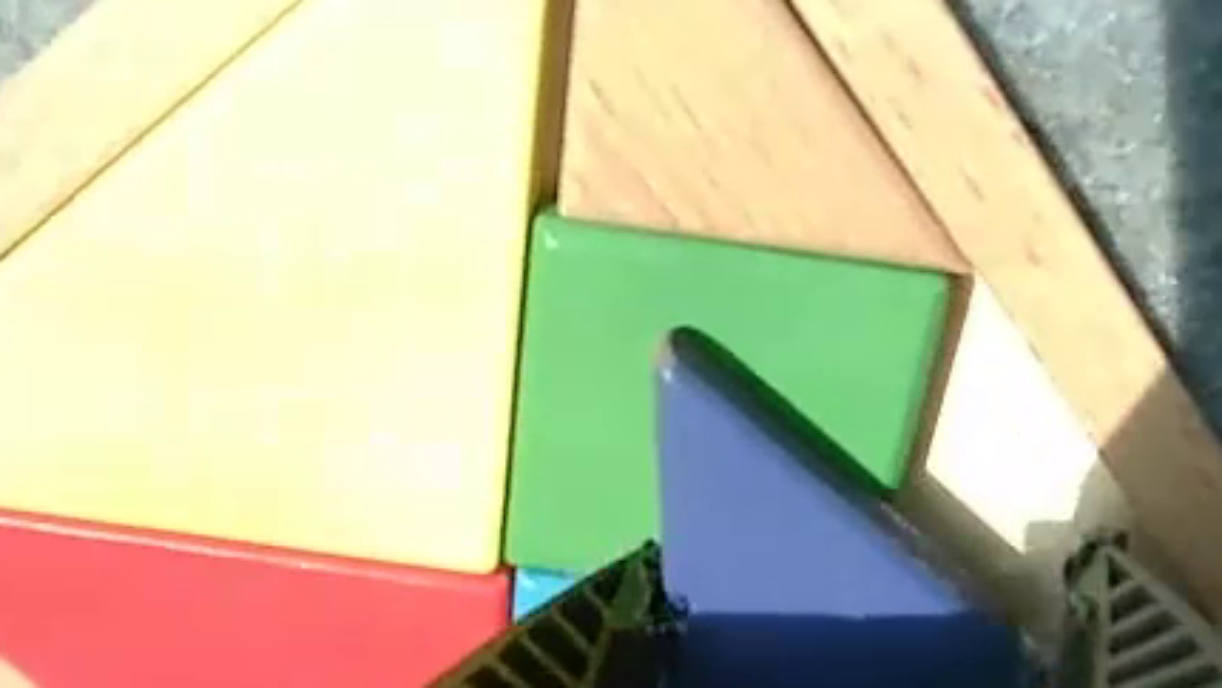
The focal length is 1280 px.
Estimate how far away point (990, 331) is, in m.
0.11
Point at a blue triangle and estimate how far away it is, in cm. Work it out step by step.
Pixel: (805, 658)
Edges: (676, 630), (1003, 617)
Apparent span = √((1003 − 676)² + (630 − 617)²) = 327 px
True span ≈ 2.9 cm
Distance = focal length × true span ÷ apparent span = 1280 × 2.9 ÷ 327 = 11.4 cm
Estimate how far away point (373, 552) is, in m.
0.12
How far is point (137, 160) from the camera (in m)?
0.11
